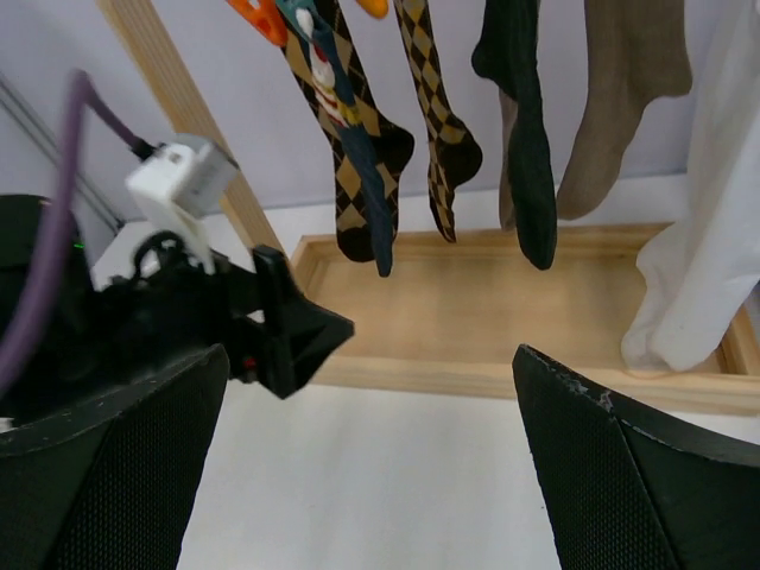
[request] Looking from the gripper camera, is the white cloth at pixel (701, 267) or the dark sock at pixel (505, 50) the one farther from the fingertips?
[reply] white cloth
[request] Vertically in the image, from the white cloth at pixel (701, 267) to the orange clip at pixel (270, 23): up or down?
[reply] up
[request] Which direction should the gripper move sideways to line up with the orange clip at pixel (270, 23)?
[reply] left
